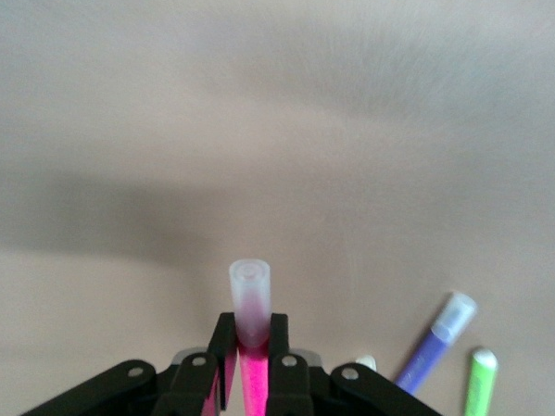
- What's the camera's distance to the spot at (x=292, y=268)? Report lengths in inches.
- 8.8 in.
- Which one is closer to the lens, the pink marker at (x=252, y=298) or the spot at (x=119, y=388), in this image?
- The spot at (x=119, y=388).
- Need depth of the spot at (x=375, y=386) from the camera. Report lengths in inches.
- 4.1 in.
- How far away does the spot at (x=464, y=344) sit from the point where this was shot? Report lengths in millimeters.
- 275 mm.
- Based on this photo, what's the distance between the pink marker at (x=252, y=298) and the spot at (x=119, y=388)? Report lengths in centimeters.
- 5.7 cm.
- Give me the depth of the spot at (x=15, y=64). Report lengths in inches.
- 6.2 in.
